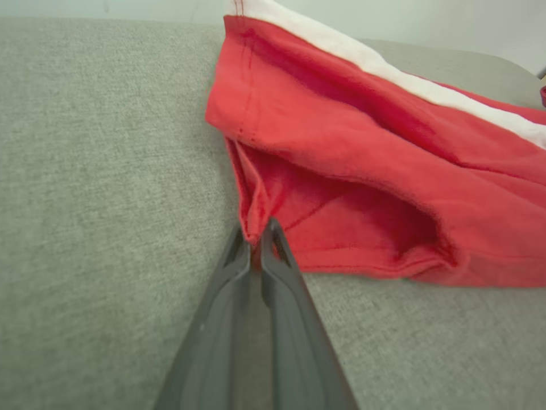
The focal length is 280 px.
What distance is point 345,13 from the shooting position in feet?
1.395

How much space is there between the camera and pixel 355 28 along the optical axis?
1.471 ft

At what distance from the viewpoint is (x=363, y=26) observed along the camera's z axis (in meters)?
0.455

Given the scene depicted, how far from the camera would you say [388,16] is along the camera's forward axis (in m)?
0.465

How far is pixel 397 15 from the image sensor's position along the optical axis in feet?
1.555

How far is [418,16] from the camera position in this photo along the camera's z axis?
0.494m
